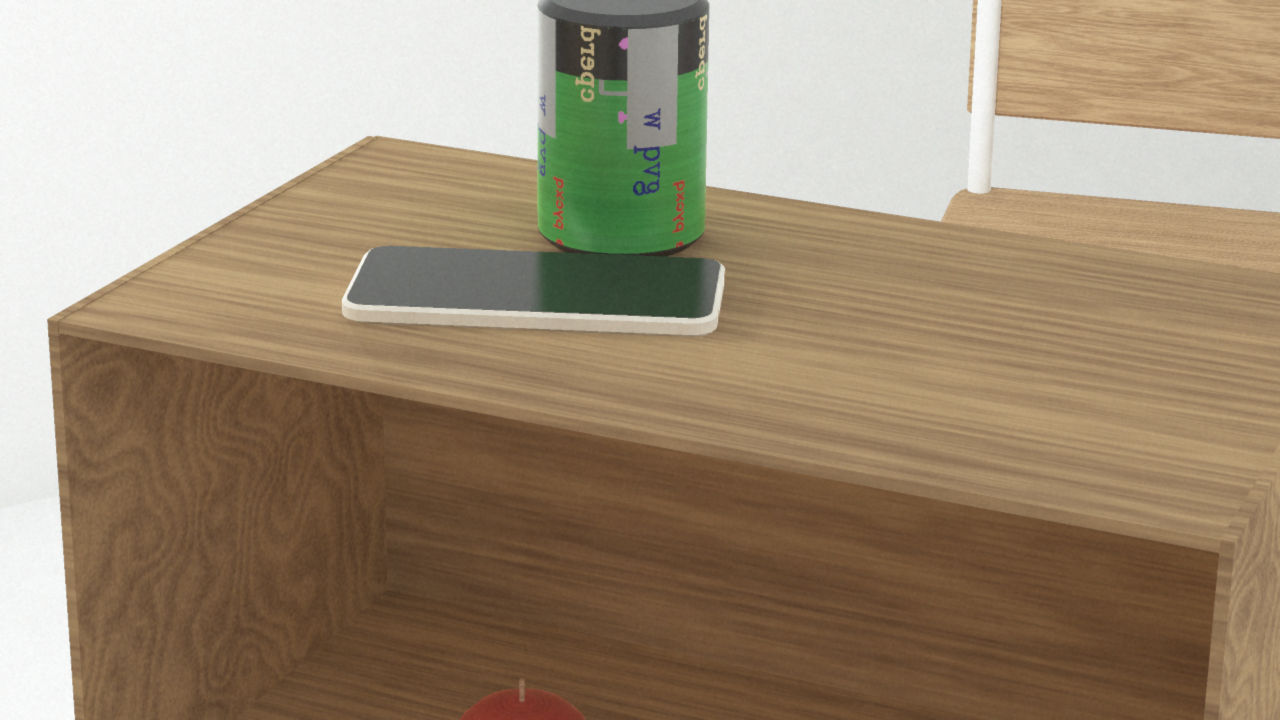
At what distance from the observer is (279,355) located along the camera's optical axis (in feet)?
3.890

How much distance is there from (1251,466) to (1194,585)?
0.262m

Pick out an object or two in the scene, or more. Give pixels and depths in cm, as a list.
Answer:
- can (622,124): 126.3 cm

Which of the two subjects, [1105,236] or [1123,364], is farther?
[1105,236]

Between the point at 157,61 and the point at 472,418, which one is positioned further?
the point at 157,61

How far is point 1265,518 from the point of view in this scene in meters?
1.083

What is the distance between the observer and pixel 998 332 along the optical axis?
1217 millimetres

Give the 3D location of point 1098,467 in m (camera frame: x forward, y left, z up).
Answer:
(1.093, -0.168, -0.039)

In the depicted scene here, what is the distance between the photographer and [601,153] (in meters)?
1.269

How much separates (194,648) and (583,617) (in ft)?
0.717

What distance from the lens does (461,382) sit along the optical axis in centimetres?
116.2

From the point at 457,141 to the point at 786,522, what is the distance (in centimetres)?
262.0

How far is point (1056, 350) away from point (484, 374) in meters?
0.231

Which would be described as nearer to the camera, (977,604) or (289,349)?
(289,349)

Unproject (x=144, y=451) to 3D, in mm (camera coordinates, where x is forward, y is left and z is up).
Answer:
(1296, 216, -40)

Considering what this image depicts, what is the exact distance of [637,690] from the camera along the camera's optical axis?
1.441 meters

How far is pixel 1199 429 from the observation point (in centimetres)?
112.7

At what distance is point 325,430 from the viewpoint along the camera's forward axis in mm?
1447
